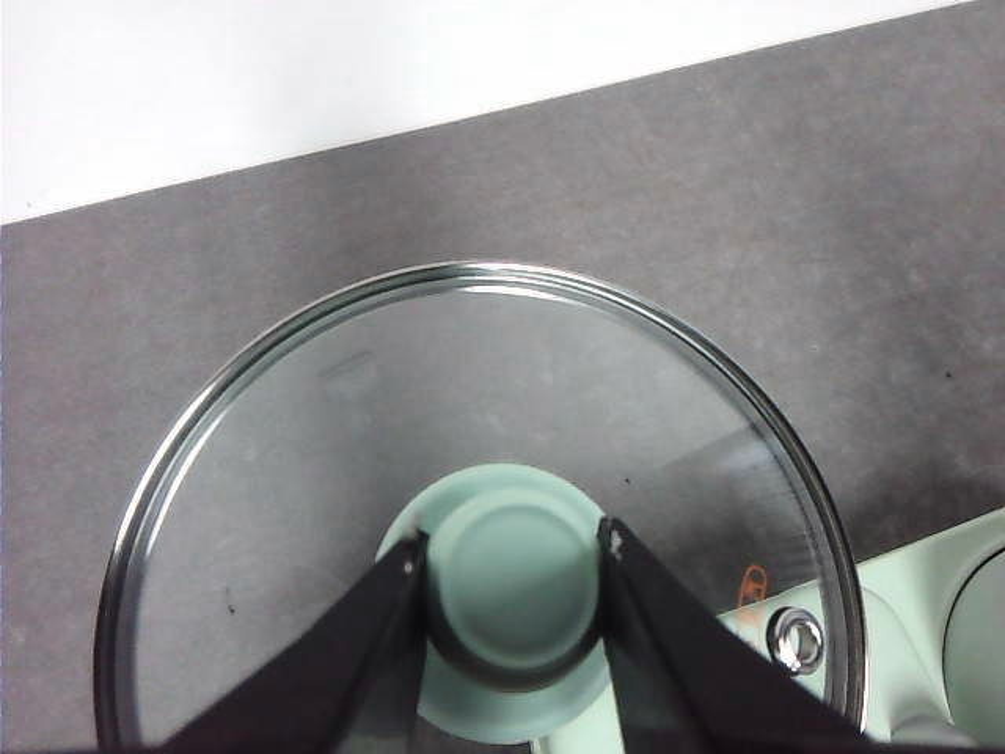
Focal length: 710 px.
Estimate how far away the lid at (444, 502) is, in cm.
15.0
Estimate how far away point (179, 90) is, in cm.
41.6
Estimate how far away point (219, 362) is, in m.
0.438
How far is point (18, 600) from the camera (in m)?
0.376
